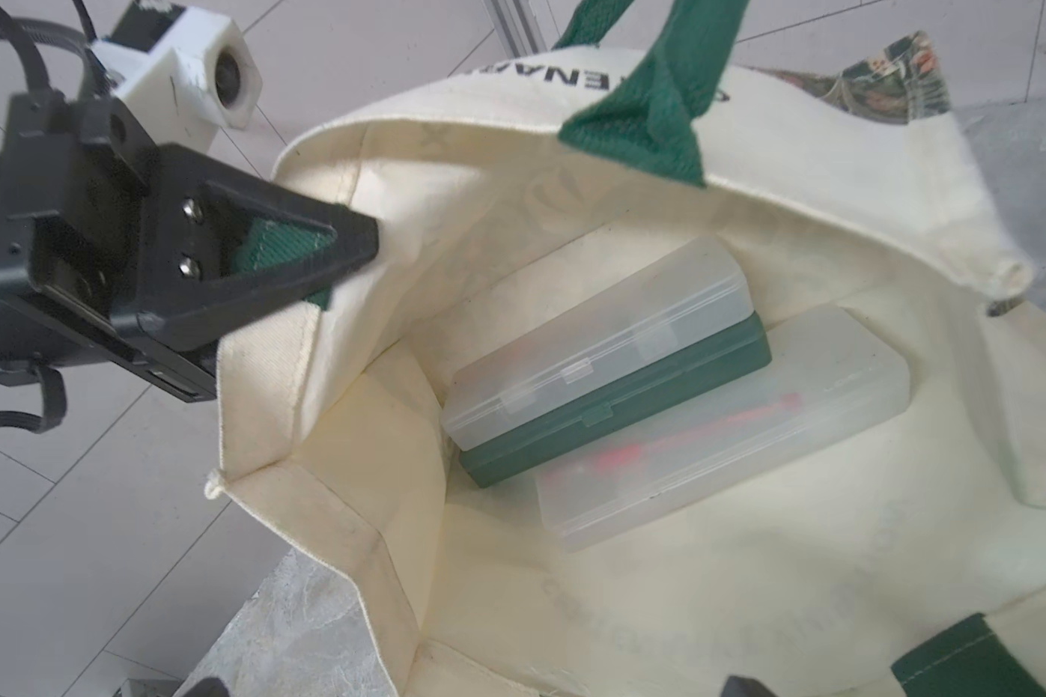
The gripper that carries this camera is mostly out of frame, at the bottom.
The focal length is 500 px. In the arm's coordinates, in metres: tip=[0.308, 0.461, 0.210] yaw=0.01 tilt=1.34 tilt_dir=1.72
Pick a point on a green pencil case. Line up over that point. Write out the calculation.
Green pencil case: pixel (600, 355)
Spot straight below the gripper: below the picture
Gap right in the picture ≈ 0.020 m
Gap up in the picture ≈ 0.199 m
Picture right, in the arm's axes = (cos(yaw), sin(yaw)) = (cos(0.01), sin(0.01)) = (1.000, 0.010)
Picture up, in the arm's axes = (-sin(yaw), cos(yaw)) = (-0.010, 1.000)
Move = gap right × picture right + gap up × picture up = 0.020 × (1.000, 0.010) + 0.199 × (-0.010, 1.000) = (0.018, 0.199) m
Goal = tip + move = (0.308, 0.461) + (0.018, 0.199) = (0.326, 0.660) m
Distance to move = √(0.018² + 0.199²) = 0.200 m
Lined up already (within 0.02 m)? 0.200 ≥ 0.02, so no
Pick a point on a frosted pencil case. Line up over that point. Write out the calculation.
Frosted pencil case: pixel (725, 434)
Spot straight below the gripper: below the picture
Gap right in the picture ≈ 0.065 m
Gap up in the picture ≈ 0.161 m
Picture right, in the arm's axes = (cos(yaw), sin(yaw)) = (cos(0.01), sin(0.01)) = (1.000, 0.010)
Picture up, in the arm's axes = (-sin(yaw), cos(yaw)) = (-0.010, 1.000)
Move = gap right × picture right + gap up × picture up = 0.065 × (1.000, 0.010) + 0.161 × (-0.010, 1.000) = (0.063, 0.162) m
Goal = tip + move = (0.308, 0.461) + (0.063, 0.162) = (0.371, 0.623) m
Distance to move = √(0.063² + 0.162²) = 0.174 m
Lined up already (within 0.02 m)? 0.174 ≥ 0.02, so no
